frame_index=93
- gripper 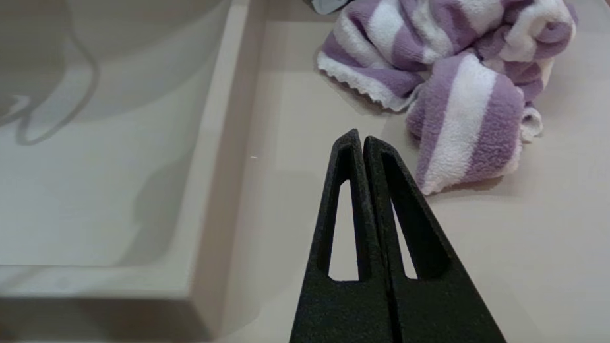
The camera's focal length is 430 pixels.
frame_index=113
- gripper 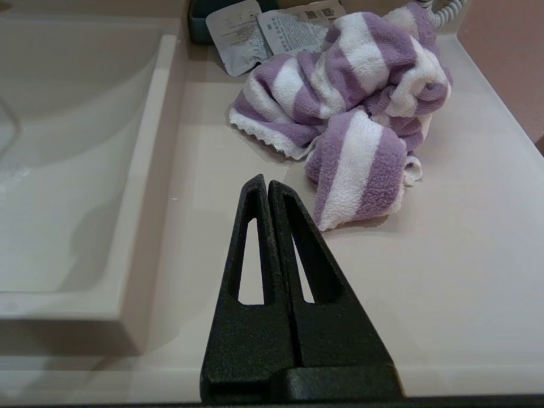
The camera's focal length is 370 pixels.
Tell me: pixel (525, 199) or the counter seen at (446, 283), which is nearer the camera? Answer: The counter seen at (446, 283), it seems.
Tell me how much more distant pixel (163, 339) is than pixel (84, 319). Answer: 0.047 m farther.
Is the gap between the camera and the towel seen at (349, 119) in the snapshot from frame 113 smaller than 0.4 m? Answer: Yep
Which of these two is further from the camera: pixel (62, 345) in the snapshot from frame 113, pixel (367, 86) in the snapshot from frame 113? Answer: Pixel (367, 86) in the snapshot from frame 113, I'd say.
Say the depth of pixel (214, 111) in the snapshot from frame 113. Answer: Close to 0.373 m.
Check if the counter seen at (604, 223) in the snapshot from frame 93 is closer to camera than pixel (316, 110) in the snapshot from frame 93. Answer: Yep
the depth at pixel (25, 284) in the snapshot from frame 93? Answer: The depth is 0.206 m.
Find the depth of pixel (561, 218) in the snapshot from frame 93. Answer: About 0.275 m.
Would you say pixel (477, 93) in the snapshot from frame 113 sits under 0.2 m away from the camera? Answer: Nope
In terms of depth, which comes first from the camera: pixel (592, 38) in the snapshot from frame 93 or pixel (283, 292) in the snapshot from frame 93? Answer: Going with pixel (283, 292) in the snapshot from frame 93.
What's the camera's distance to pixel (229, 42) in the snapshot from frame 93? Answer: 0.300 m from the camera.
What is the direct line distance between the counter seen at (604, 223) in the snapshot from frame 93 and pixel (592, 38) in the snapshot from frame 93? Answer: approx 0.213 m
